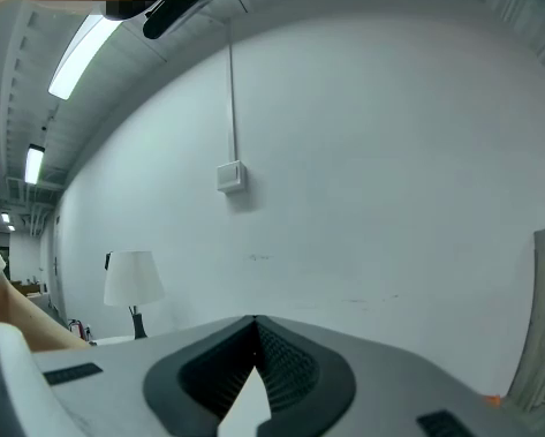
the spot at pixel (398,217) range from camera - 41.4 centimeters
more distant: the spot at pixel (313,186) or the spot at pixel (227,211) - the spot at pixel (227,211)
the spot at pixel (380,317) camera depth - 38.9 centimeters
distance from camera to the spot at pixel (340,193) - 46.9 centimeters
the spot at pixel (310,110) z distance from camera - 52.9 centimeters
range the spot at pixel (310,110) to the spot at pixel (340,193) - 30.1 centimeters
